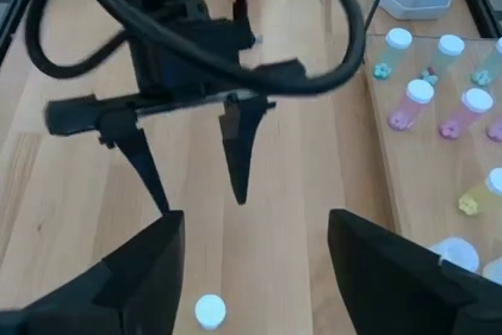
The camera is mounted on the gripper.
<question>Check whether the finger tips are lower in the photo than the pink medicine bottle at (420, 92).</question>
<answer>Yes.</answer>
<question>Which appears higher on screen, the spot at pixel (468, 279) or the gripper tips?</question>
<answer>The gripper tips.</answer>
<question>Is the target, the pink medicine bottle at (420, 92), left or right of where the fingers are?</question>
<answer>Right.</answer>
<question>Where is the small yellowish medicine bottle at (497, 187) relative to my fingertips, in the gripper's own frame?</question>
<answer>Right: 9.4 in / down: 3.6 in / forward: 8.5 in.</answer>
